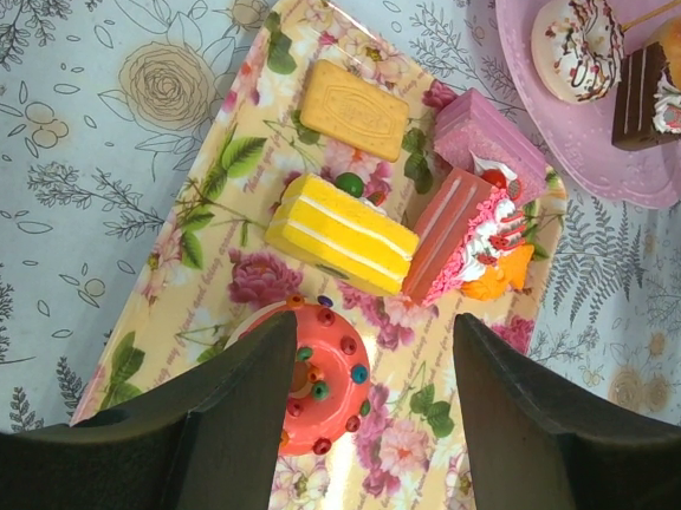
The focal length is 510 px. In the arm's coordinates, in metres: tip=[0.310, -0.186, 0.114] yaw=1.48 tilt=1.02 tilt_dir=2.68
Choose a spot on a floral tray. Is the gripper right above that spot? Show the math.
Floral tray: at (389, 481)
Going straight down, the gripper lands at: (261, 307)
Gap right in the image: about 0.070 m
Gap up in the image: about -0.093 m
Image right, in the arm's axes = (cos(yaw), sin(yaw)) = (cos(1.48), sin(1.48)) = (0.091, 0.996)
Image up, in the arm's axes = (-sin(yaw), cos(yaw)) = (-0.996, 0.091)
Move = gap right * image right + gap up * image up = 0.070 * (0.091, 0.996) + (-0.093) * (-0.996, 0.091) = (0.099, 0.061) m
New position = tip + move = (0.310, -0.186) + (0.099, 0.061) = (0.409, -0.125) m
Length of the move = sqrt(0.099^2 + 0.061^2) = 0.116 m
Lined up (within 0.02 m)? 0.116 >= 0.02, so no
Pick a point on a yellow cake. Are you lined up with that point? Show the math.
Yellow cake: at (330, 229)
Going straight down, the gripper lands at: (261, 307)
Gap right in the image: about 0.021 m
Gap up in the image: about 0.036 m
Image right, in the arm's axes = (cos(yaw), sin(yaw)) = (cos(1.48), sin(1.48)) = (0.091, 0.996)
Image up, in the arm's axes = (-sin(yaw), cos(yaw)) = (-0.996, 0.091)
Move = gap right * image right + gap up * image up = 0.021 * (0.091, 0.996) + 0.036 * (-0.996, 0.091) = (-0.034, 0.024) m
New position = tip + move = (0.310, -0.186) + (-0.034, 0.024) = (0.276, -0.162) m
Length of the move = sqrt((-0.034)^2 + 0.024^2) = 0.042 m
Lined up (within 0.02 m)? 0.042 >= 0.02, so no
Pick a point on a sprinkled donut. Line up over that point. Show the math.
Sprinkled donut: at (577, 38)
Going straight down, the gripper lands at: (261, 307)
Gap right in the image: about 0.179 m
Gap up in the image: about 0.161 m
Image right, in the arm's axes = (cos(yaw), sin(yaw)) = (cos(1.48), sin(1.48)) = (0.091, 0.996)
Image up, in the arm's axes = (-sin(yaw), cos(yaw)) = (-0.996, 0.091)
Move = gap right * image right + gap up * image up = 0.179 * (0.091, 0.996) + 0.161 * (-0.996, 0.091) = (-0.144, 0.193) m
New position = tip + move = (0.310, -0.186) + (-0.144, 0.193) = (0.166, 0.007) m
Length of the move = sqrt((-0.144)^2 + 0.193^2) = 0.241 m
Lined up to begin with (within 0.02 m)? 0.241 >= 0.02, so no
